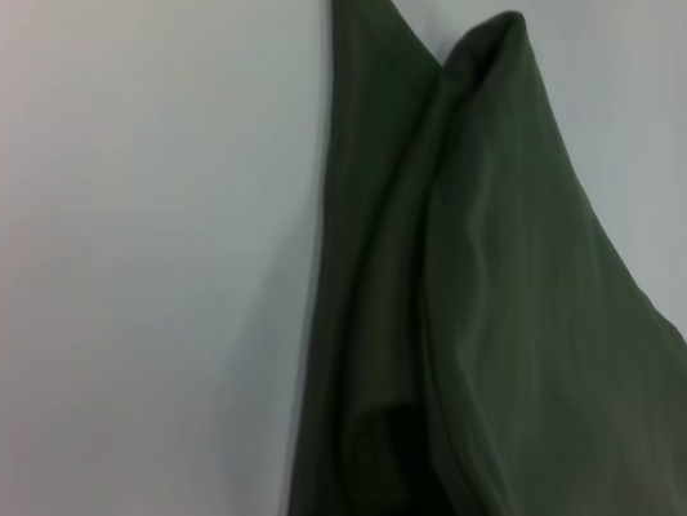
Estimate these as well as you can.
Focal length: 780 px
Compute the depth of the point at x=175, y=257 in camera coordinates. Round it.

18 centimetres.

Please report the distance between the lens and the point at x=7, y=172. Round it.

15 centimetres.

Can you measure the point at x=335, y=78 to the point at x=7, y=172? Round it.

13 centimetres.

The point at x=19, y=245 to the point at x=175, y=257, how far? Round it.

4 centimetres.

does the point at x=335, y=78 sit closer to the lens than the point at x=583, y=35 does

Yes.

